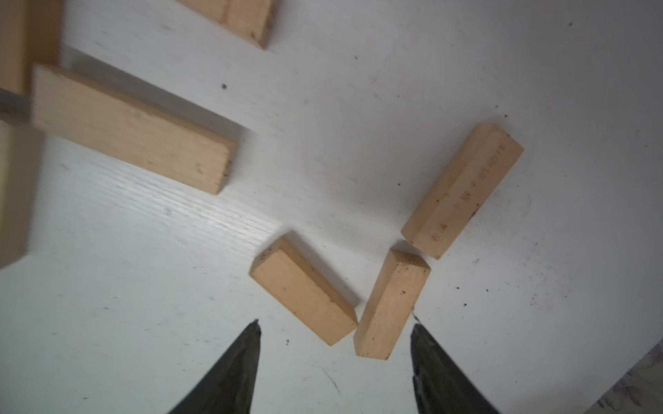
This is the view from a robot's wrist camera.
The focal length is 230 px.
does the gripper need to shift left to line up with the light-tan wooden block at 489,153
no

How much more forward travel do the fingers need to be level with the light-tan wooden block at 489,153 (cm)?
5.8 cm in the pointing direction.

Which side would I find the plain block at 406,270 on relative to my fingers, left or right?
I'm going with right.

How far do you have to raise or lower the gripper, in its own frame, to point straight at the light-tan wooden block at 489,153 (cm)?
Move the gripper 5.7 cm up.

